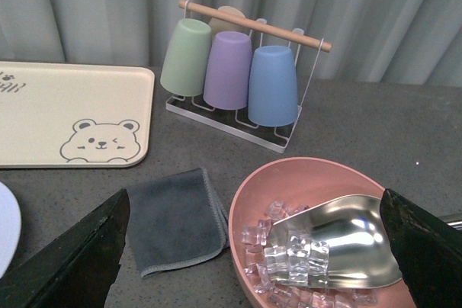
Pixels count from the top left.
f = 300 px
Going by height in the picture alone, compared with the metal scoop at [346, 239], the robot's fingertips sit higher.
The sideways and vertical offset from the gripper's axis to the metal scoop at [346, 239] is 11.6 centimeters to the right and 18.4 centimeters down.
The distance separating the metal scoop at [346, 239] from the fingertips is 25.6 centimeters.
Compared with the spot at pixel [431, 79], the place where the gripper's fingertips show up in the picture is lower.
